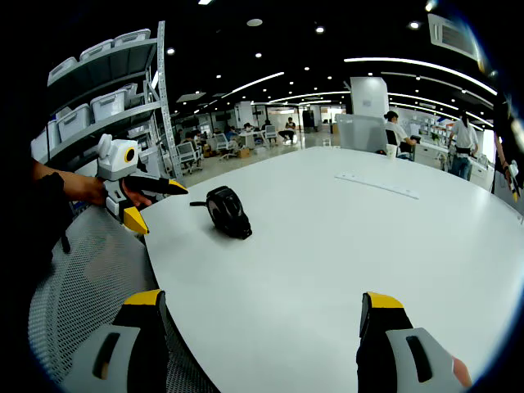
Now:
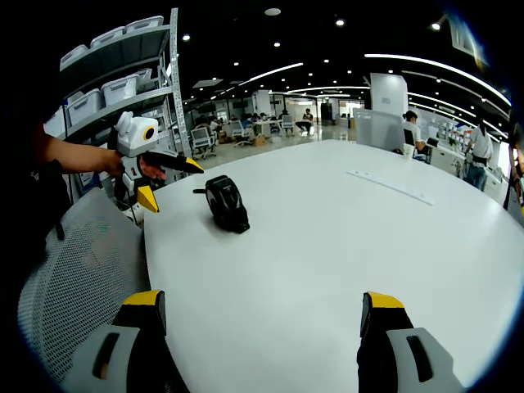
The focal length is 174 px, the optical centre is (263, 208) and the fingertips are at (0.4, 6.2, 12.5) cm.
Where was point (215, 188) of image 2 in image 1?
[218, 198]
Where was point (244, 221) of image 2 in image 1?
[247, 227]
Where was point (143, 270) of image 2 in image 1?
[152, 282]
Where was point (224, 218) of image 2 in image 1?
[228, 226]
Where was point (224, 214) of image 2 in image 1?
[228, 222]
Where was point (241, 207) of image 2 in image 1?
[243, 215]
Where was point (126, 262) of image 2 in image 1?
[133, 274]
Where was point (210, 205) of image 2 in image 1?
[211, 215]
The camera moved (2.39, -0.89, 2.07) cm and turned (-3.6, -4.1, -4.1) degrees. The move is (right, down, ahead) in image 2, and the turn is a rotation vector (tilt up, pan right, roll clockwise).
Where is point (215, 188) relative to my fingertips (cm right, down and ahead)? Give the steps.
Same point in image 1: (218, 198)
Lens distortion: small
Without the rotation = (218, 198) rotated by (3.6, 4.1, 4.1) degrees = (232, 184)
Shift in x = 232 - 215 = 17 px
Pixels from centre = 232 - 263 = -31 px
Depth = (focal length × move right - pixels from centre × move ahead) / shift = (174 × 2.39 - (-31) × 2.07) / 17 = (415.86 - (-64.17)) / 17 = 480.03 / 17 = 28.2 cm
Right of the camera ≈ -8.1 cm
Down from the camera ≈ -3.3 cm
From the fingertips = (right, down, depth) - fingertips = (-8.1, -3.3, 28.2) - (0.4, 6.2, 12.5) = (-8.5, -9.5, 15.7) cm
Between the fingers? no
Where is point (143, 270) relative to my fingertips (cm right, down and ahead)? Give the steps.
Same point in image 1: (152, 282)
Lens distortion: too large to triangulate
Depth by eye ≈ 24.9 cm
Right of the camera ≈ -22.1 cm
Down from the camera ≈ 11.4 cm
From the fingertips = (right, down, depth) - fingertips = (-22.1, 11.4, 24.9) - (0.4, 6.2, 12.5) = (-22.5, 5.2, 12.4) cm
Between the fingers? no
